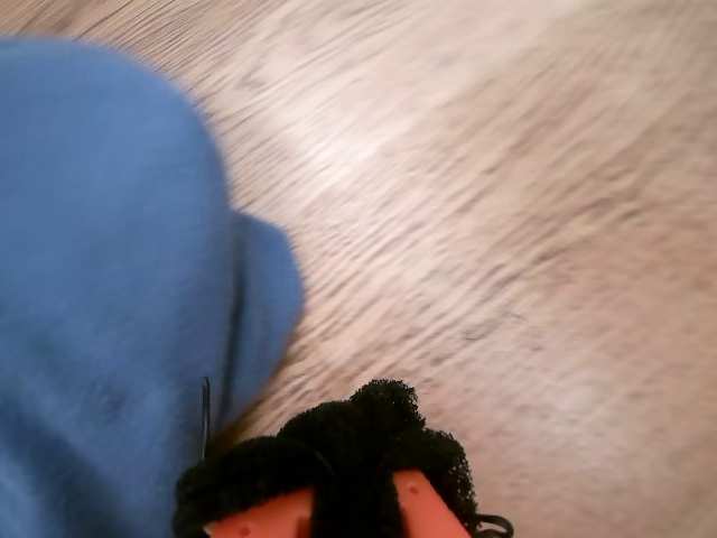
The range from the camera to the point at [555, 45] is 5 inches.
From the lens, the point at [318, 316] is about 5 inches away.
The camera is separated from the point at [247, 63] by 6 inches.
Along the camera's viewing axis, the point at [225, 321] is 5 inches out.
Relative to the camera, the point at [496, 109] sits at a depth of 5 inches.
